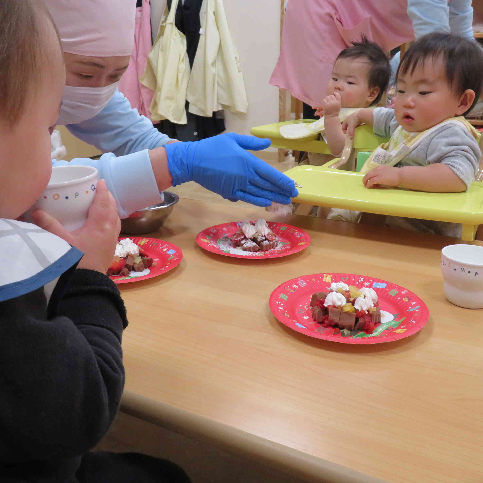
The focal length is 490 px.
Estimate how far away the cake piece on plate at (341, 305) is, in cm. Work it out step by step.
Edges: (312, 309), (380, 309)
Actual span ≈ 9.7 cm
Apparent span = 380 - 312 = 68 px
Distance from the camera = focal length · actual span / apparent span = 490 · 9.7 / 68 = 69.9 cm
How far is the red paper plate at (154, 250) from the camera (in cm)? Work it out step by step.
Edges: (109, 277), (178, 264)
Actual span ≈ 13.2 cm
Apparent span = √((178 - 109)² + (277 - 264)²) = 70 px
Distance from the camera = focal length · actual span / apparent span = 490 · 13.2 / 70 = 92.4 cm
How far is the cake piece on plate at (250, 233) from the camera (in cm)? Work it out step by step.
Edges: (229, 238), (277, 238)
Actual span ≈ 9.4 cm
Apparent span = 277 - 229 = 48 px
Distance from the camera = focal length · actual span / apparent span = 490 · 9.4 / 48 = 96.0 cm
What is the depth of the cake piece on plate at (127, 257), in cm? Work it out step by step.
Edges: (111, 263), (152, 263)
Actual span ≈ 7.2 cm
Apparent span = 152 - 111 = 41 px
Distance from the camera = focal length · actual span / apparent span = 490 · 7.2 / 41 = 86.0 cm
